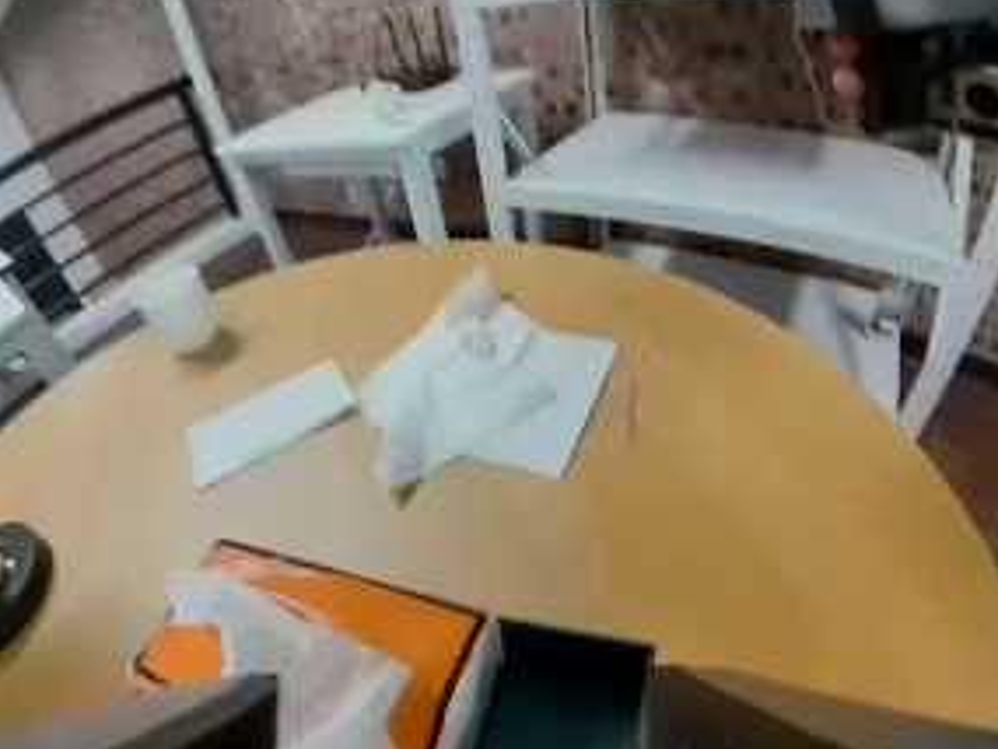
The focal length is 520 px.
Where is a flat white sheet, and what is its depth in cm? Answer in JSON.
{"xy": [274, 425], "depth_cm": 44.0}
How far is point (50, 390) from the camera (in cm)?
58.0
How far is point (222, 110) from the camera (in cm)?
275.8
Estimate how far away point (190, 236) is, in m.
3.309
